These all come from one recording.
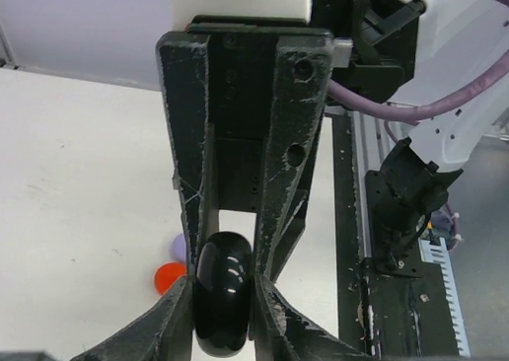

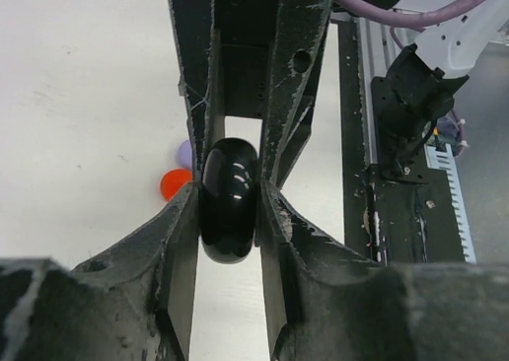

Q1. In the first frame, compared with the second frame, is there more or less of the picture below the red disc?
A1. less

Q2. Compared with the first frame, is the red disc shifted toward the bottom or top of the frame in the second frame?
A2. top

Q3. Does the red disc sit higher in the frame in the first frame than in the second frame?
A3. no

